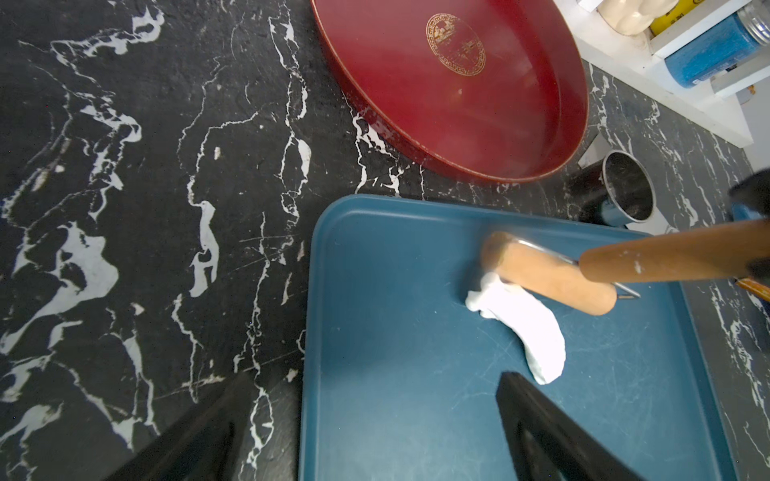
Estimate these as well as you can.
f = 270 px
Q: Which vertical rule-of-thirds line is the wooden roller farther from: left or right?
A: Left
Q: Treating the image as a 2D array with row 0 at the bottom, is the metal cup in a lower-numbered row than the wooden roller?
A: No
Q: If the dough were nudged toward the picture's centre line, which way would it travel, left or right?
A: Left
